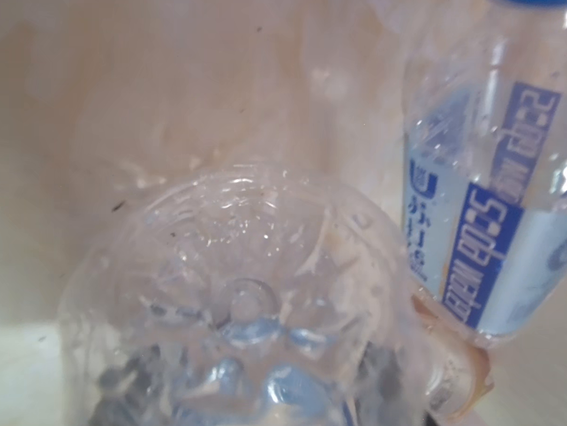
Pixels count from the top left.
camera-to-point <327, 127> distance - 10 centimeters
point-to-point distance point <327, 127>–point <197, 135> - 4 centimeters
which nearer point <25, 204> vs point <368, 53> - Point <25, 204>
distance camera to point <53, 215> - 7 centimeters
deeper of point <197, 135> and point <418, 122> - Point <418, 122>
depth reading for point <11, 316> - 7 centimeters
